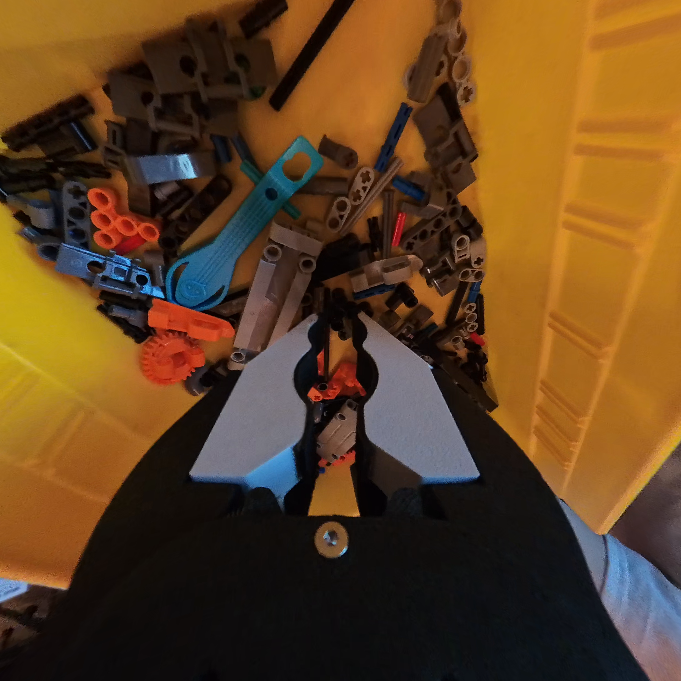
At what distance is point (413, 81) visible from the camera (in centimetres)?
10.2

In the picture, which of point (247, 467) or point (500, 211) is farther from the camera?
point (500, 211)

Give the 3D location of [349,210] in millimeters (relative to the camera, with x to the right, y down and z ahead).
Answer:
(4, -57, 125)

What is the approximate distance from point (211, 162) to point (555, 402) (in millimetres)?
193

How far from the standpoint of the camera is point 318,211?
0.429 ft

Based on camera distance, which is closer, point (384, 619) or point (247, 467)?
point (384, 619)

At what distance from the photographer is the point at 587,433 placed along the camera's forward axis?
13.7 centimetres

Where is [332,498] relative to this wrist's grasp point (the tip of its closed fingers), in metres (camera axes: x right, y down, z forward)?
(-0.006, 0.144, 0.082)

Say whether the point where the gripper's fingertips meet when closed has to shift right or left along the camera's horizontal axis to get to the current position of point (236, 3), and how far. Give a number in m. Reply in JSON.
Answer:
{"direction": "left", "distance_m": 0.031}

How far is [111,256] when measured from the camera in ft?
0.39

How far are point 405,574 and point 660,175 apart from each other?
106 millimetres

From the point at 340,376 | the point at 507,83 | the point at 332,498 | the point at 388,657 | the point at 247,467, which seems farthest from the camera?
the point at 332,498

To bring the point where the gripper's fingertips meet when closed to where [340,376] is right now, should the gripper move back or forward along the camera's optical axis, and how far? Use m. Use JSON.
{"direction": "forward", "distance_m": 0.039}

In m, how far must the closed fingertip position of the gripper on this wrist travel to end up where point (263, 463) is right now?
0.10

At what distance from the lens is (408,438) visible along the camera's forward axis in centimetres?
7.2

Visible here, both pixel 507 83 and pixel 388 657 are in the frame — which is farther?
pixel 507 83

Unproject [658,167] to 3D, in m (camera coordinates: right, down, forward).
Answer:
(0.077, -0.042, 0.069)

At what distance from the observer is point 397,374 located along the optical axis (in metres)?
0.09

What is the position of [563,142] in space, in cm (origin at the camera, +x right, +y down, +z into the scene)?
(6.8, -6.1, 8.7)

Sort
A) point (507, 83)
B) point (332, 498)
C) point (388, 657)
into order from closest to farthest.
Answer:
point (388, 657), point (507, 83), point (332, 498)

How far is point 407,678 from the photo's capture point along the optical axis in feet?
0.12

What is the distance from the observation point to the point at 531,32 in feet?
0.27

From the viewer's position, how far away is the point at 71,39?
0.229 ft

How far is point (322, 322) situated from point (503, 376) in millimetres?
134

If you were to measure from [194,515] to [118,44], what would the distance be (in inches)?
4.87

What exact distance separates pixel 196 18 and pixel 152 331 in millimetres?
123

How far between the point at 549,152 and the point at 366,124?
6.6 cm
